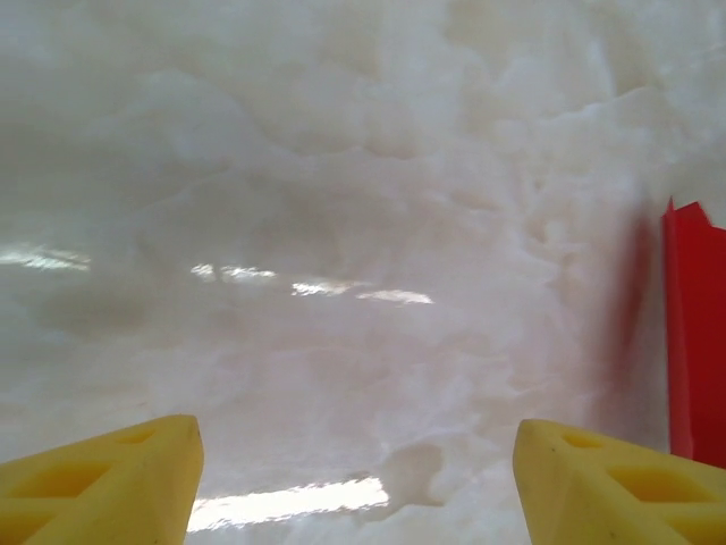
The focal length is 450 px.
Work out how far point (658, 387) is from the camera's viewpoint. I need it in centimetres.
Approx. 22.1cm

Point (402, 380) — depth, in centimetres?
Approx. 15.7cm

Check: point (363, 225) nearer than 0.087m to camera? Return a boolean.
False

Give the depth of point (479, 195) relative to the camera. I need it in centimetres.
Approx. 16.3cm

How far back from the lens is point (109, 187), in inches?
Approx. 4.5in

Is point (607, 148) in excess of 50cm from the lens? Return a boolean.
False

